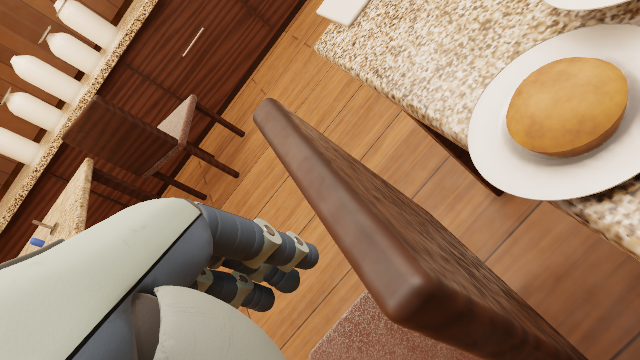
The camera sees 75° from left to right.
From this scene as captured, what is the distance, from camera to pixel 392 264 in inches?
12.89

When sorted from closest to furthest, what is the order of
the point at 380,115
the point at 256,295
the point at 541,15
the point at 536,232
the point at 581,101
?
the point at 256,295
the point at 581,101
the point at 541,15
the point at 536,232
the point at 380,115

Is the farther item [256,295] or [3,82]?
[3,82]

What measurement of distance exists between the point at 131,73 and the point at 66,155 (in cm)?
78.5

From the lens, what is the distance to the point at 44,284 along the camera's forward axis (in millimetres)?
64

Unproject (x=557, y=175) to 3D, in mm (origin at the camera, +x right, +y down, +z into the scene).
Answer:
(233, -4, 409)

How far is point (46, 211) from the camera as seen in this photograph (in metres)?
3.200

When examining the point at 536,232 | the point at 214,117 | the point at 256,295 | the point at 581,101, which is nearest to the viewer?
the point at 256,295

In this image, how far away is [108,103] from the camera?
2142mm

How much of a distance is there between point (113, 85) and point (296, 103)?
1389mm

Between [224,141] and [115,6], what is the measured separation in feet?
5.986

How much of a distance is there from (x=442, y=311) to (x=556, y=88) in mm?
243

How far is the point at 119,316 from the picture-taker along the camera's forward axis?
0.222 ft

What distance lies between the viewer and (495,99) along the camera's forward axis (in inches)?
19.80

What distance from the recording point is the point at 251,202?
2.412 metres

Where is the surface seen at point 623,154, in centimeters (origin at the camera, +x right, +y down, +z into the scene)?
(27.3, -2.3, 37.5)

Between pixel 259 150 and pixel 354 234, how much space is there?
231.2cm

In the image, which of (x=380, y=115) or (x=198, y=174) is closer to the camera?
(x=380, y=115)

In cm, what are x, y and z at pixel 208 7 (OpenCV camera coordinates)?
(-78.8, -121.9, 294.3)

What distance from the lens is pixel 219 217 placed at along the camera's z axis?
0.423ft

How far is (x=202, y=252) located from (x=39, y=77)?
3501 millimetres

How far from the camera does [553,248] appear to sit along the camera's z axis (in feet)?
3.756

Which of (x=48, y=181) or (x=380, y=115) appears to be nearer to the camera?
(x=380, y=115)
